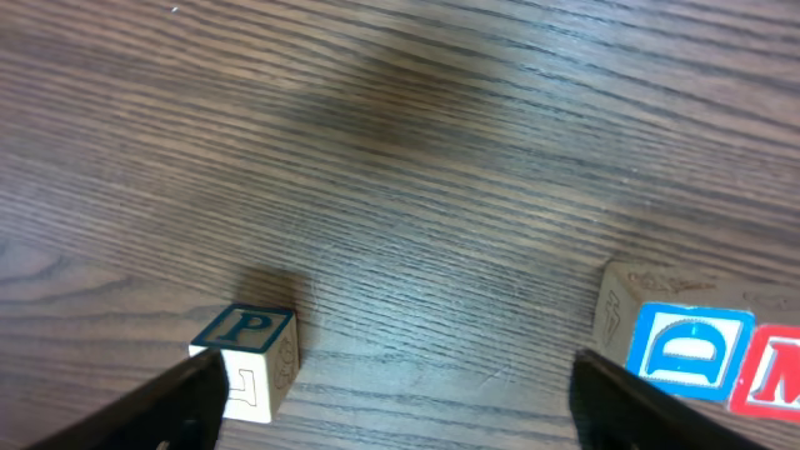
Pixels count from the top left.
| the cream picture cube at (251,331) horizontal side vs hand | Left. |
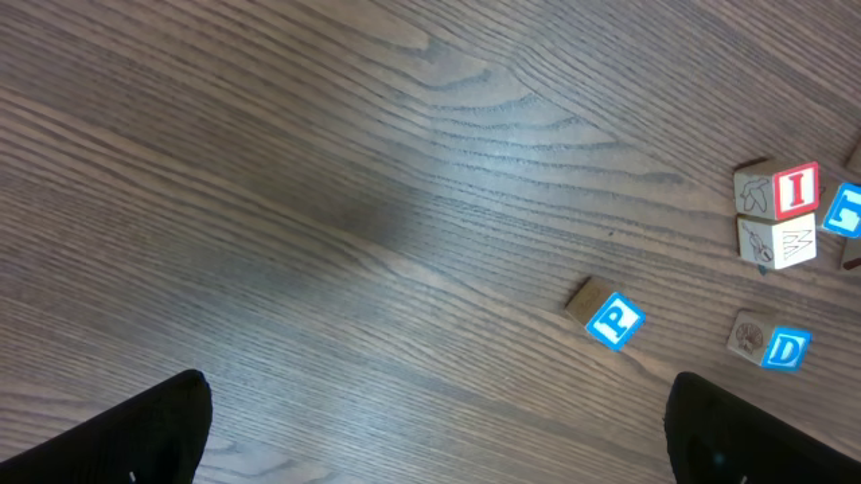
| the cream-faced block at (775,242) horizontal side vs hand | Right. |
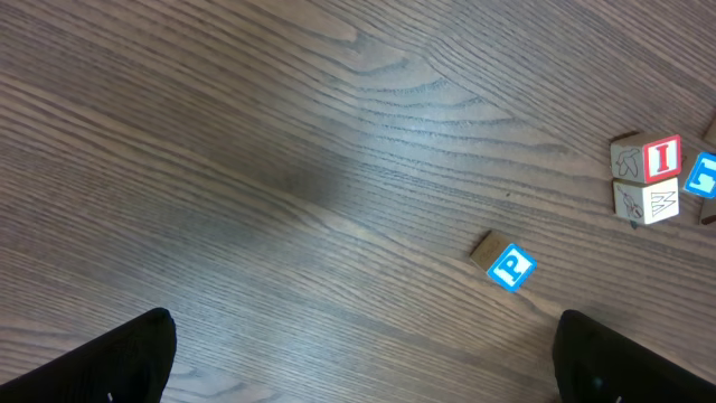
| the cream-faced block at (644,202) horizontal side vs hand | Right. |
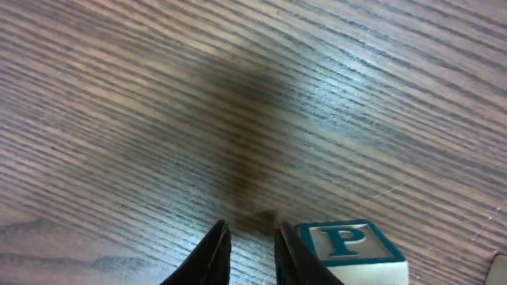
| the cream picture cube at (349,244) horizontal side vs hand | Right. |
